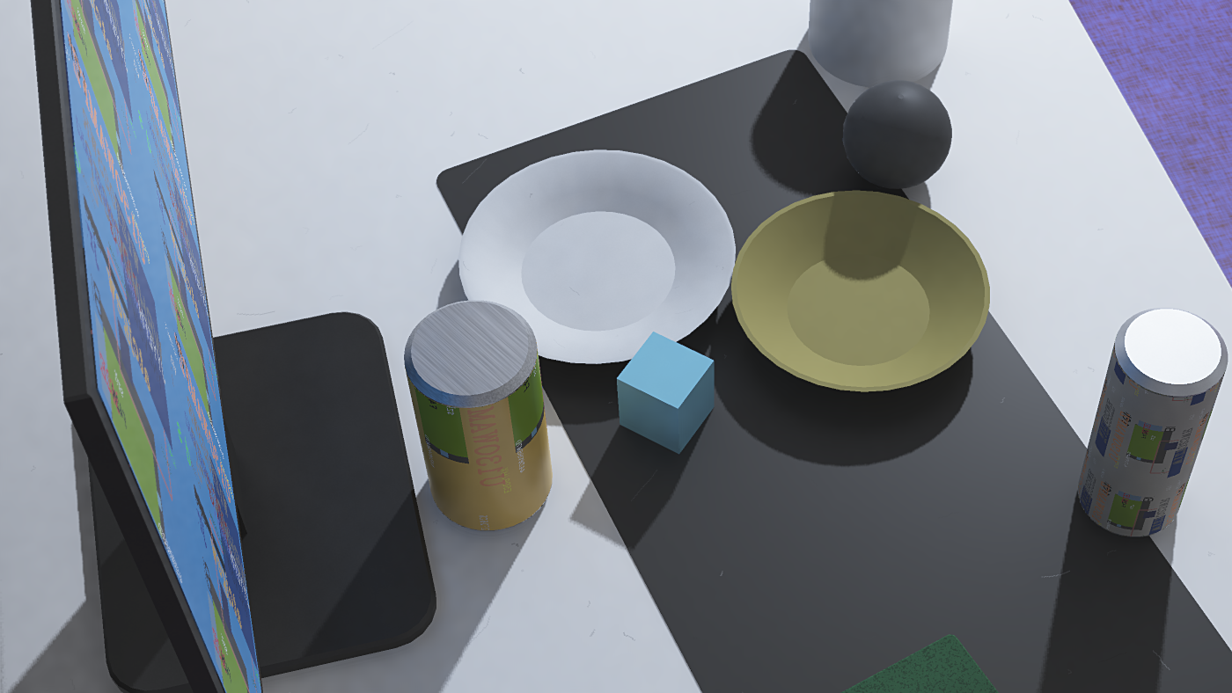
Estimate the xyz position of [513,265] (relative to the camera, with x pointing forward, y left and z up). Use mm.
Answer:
(1175, 60, 47)

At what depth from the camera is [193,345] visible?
892 millimetres

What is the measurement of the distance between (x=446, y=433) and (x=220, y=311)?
0.764 feet

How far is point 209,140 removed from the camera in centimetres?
125.5

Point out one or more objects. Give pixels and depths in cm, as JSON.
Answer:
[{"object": "plate", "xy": [599, 252], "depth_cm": 118.1}, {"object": "can", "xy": [1151, 420], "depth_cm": 96.9}]

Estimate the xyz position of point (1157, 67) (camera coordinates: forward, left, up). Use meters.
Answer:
(2.423, -0.649, 0.335)

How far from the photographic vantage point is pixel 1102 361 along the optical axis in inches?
44.26

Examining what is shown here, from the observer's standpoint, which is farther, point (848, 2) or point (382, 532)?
point (848, 2)

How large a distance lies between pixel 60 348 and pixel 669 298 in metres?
0.599

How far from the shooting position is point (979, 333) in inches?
43.67

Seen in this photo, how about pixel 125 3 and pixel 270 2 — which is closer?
pixel 125 3

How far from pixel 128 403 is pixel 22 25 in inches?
29.49

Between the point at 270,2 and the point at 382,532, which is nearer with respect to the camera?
the point at 382,532

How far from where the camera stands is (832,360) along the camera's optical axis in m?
1.127

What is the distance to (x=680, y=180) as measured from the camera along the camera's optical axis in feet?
3.913

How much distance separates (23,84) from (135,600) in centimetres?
40.7

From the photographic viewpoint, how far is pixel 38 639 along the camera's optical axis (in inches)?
41.18

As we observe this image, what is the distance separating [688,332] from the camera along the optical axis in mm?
1123
